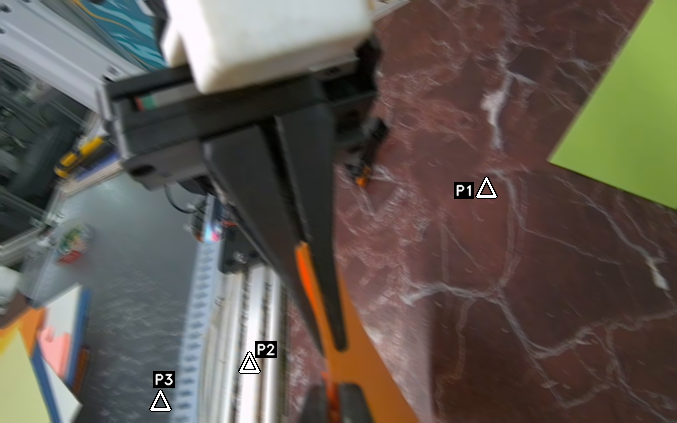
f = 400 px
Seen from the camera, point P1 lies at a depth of 37.1 centimeters.
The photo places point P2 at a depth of 41.7 centimeters.
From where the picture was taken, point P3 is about 44.8 centimeters away.
